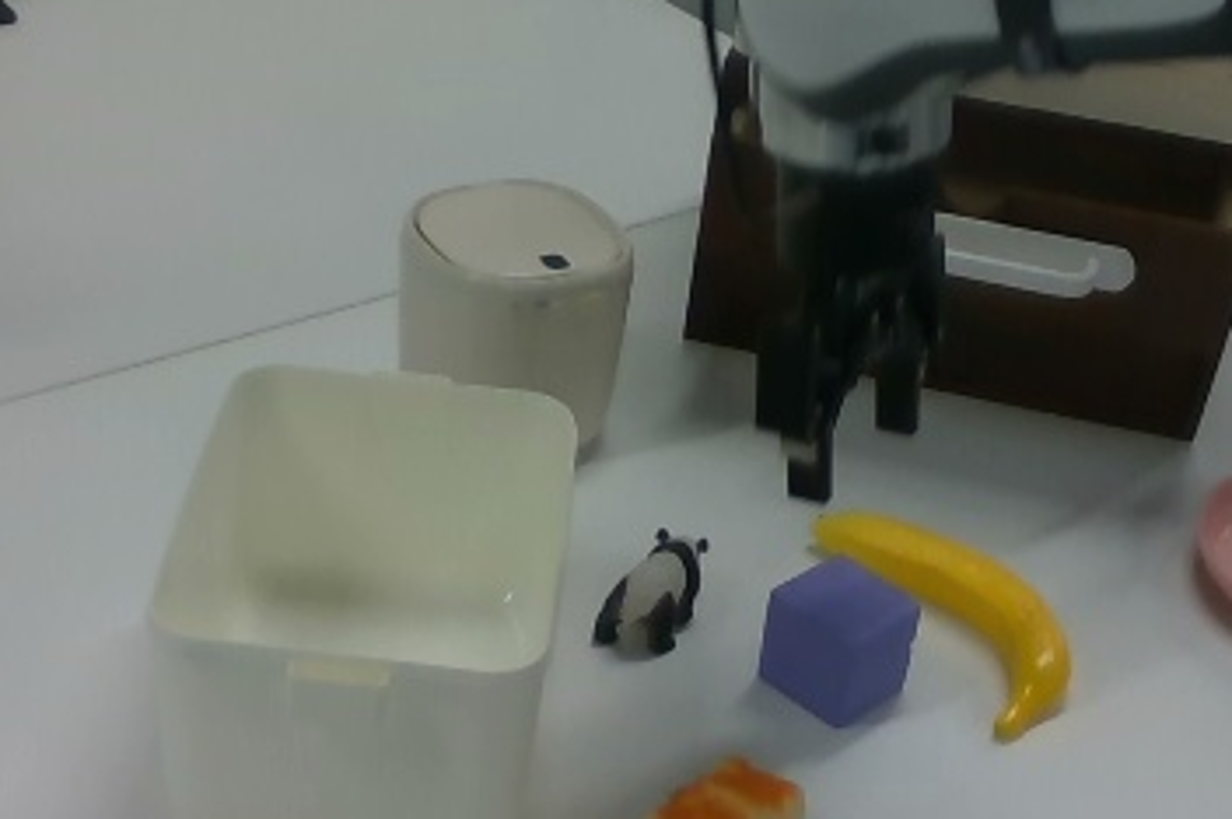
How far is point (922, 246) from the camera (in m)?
1.001
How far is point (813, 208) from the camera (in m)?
0.990
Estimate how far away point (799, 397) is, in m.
0.991
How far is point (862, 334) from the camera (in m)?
1.013
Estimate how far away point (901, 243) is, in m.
0.991
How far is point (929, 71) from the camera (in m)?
0.808
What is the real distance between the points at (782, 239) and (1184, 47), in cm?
30.9
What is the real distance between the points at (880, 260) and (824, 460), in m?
0.101
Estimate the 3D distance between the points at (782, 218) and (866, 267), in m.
0.049
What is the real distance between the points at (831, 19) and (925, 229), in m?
0.207
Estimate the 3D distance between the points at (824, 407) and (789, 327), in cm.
4.9
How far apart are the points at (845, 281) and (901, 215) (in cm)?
4.2
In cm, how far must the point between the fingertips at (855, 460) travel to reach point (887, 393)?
4.8
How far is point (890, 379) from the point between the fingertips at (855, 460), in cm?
5.1
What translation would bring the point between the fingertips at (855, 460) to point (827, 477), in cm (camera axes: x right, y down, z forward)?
-2.0, 0.8, -4.7
